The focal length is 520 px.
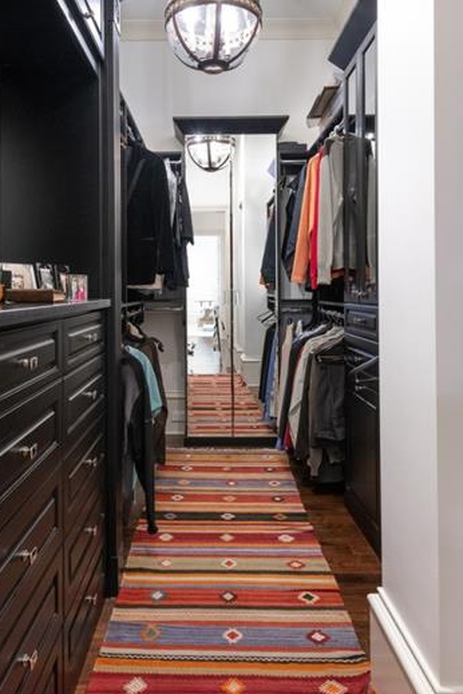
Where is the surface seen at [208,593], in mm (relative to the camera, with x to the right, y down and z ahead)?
(-93, 894, 2023)

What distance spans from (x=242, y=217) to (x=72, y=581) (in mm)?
2928

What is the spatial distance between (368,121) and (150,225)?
48.1 inches

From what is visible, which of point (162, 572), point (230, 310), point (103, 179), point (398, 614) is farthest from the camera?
point (230, 310)

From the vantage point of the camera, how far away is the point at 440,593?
3.94 ft

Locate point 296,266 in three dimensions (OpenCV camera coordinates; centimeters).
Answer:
(38, -48, 305)

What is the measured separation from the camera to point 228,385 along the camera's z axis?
385cm

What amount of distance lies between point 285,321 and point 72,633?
262cm

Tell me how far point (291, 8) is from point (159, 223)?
2054 millimetres

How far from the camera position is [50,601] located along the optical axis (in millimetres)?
1226

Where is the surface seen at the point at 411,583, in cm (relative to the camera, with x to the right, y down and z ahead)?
(42, 56, 135)

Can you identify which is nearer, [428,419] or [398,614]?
[428,419]

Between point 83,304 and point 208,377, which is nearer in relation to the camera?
point 83,304

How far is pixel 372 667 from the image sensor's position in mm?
1585

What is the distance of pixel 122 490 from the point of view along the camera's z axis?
6.91ft

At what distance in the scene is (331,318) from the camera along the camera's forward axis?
3.30m

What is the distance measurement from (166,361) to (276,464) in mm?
1033

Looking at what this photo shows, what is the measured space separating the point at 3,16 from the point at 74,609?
1.65 meters

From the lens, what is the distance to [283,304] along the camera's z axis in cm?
372

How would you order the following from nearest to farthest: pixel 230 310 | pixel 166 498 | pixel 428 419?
1. pixel 428 419
2. pixel 166 498
3. pixel 230 310

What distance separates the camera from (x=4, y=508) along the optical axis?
36.4 inches

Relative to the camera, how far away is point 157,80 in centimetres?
367

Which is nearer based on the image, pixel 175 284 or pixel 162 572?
pixel 162 572
